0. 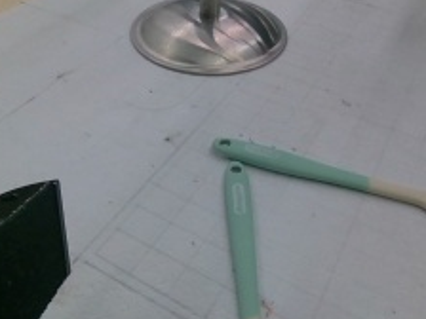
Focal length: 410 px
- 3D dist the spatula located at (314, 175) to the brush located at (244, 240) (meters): 0.071
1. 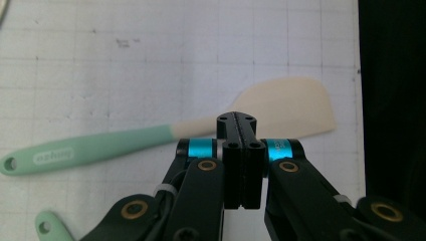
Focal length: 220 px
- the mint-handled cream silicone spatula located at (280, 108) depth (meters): 0.146
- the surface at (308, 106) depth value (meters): 0.146
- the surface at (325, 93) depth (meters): 0.147
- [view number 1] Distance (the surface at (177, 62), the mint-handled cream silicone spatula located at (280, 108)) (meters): 0.075
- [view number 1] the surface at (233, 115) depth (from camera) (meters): 0.093
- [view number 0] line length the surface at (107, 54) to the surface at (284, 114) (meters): 0.168
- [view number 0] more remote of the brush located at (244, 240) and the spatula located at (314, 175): spatula
